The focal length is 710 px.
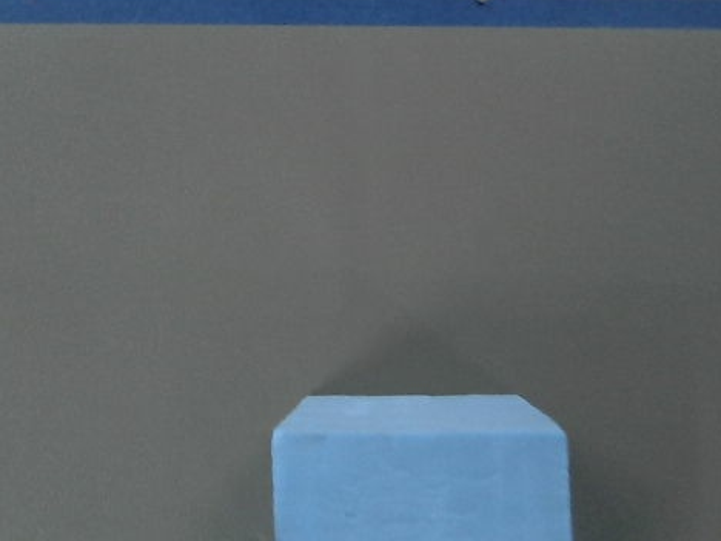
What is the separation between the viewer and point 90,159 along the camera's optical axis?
22.4cm

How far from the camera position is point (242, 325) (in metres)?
0.219

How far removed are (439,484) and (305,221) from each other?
9.8 cm

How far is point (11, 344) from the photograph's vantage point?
22.1 centimetres

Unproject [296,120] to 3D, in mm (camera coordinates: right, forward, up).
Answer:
(-20, 222, 47)

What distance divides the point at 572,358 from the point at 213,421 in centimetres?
10.9

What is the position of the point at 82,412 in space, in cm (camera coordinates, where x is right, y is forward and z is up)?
(-8.6, 21.9, -4.4)

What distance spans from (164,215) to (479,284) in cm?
10.0

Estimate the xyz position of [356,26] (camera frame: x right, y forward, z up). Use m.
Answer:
(-0.001, 0.222, 0.077)

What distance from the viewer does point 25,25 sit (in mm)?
227

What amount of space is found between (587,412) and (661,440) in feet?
0.072

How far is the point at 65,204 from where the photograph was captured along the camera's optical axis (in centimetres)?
22.3

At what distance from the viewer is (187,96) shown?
22.3cm

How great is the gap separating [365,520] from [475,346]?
0.260ft

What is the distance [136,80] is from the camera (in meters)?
0.224

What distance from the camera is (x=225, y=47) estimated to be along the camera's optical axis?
0.224m

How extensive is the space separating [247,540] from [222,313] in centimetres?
6.7

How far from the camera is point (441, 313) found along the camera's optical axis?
21.7 cm
